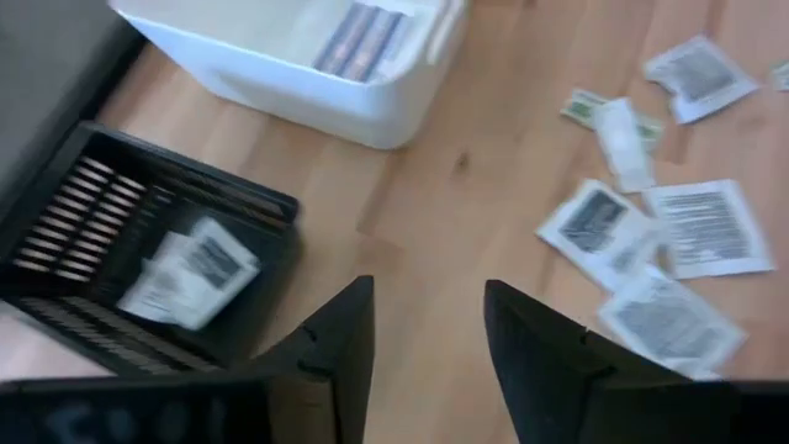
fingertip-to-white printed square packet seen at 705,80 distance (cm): 26.3
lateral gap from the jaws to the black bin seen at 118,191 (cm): left by 19.6
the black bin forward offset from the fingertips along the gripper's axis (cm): 15.7
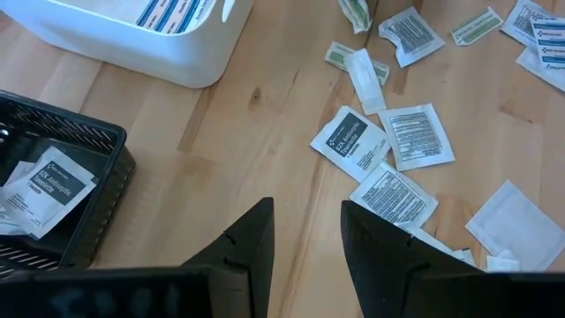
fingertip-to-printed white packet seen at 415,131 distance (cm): 18.1
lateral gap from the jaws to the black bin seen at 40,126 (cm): left by 19.8
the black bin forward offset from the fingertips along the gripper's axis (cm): 11.5
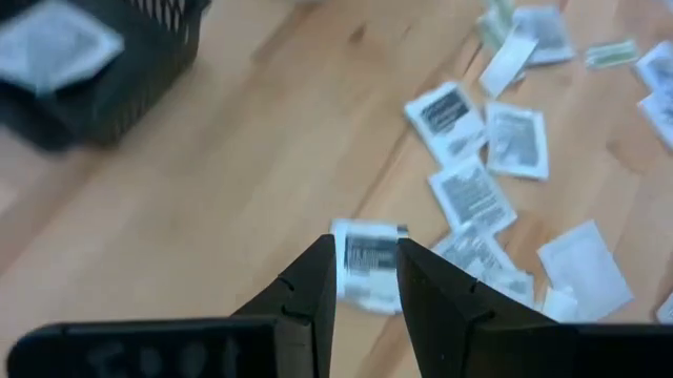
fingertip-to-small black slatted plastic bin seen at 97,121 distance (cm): 14.3
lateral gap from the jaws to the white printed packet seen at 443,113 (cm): right by 6.6
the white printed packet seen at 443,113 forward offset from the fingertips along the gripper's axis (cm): 15.9
